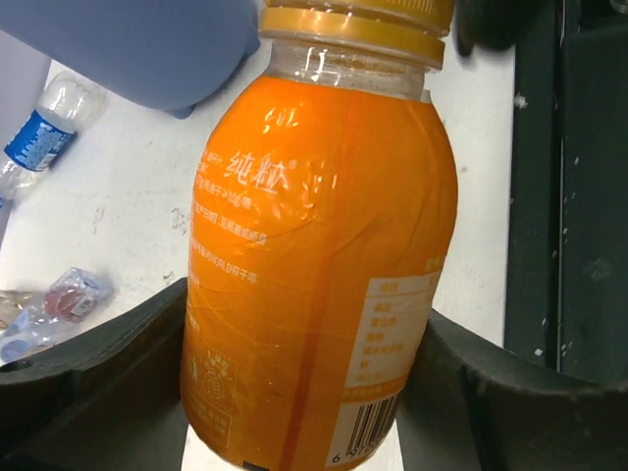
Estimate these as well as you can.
Q: Depth ordering question: the spot at column 218, row 357 in front of the spot at column 53, row 277 relative to the camera?
A: Yep
Q: Depth ordering question: the spot at column 216, row 74 in front of the spot at column 117, row 130 relative to the camera?
A: Yep
Q: Depth ordering question: the spot at column 351, row 385 in front of the spot at column 46, row 391 relative to the camera?
A: Nope
Q: what depth is the spot at column 406, row 153 at
Reply in plain English.
A: 79 mm, roughly.
Q: How far does the spot at column 406, row 153 sit from the spot at column 216, row 74? Reply in plain English.
A: I get 448 mm.
Q: how far apart the spot at column 53, row 277 and the spot at column 218, row 357
Reply in plain English.
A: ~579 mm
Q: I need the actual distance from the spot at column 46, row 391 to the spot at column 351, row 385, not the on-screen one. Reply in plain English.
A: Somewhere around 55 mm.
